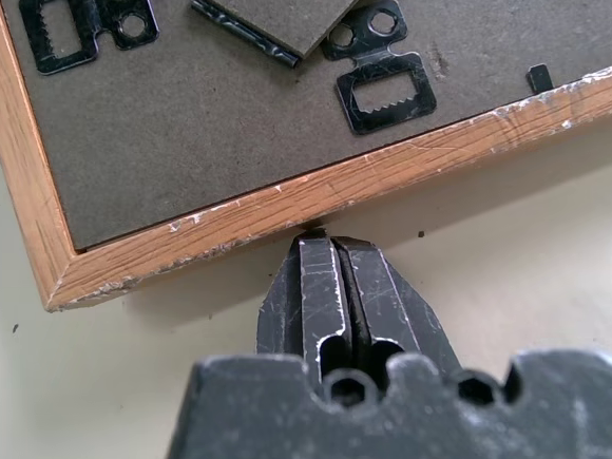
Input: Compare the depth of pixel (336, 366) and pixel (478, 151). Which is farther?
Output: pixel (478, 151)
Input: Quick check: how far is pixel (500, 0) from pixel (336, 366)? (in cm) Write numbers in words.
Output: ten centimetres
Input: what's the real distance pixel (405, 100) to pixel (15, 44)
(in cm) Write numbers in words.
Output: nine centimetres
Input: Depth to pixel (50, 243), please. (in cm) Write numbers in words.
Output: nine centimetres
